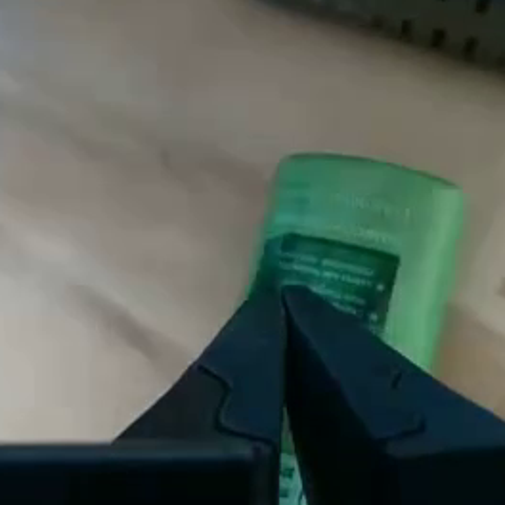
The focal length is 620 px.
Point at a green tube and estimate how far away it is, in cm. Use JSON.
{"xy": [343, 270], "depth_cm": 11.2}
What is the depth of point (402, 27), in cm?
13.6
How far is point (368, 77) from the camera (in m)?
0.145
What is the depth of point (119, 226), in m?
0.148
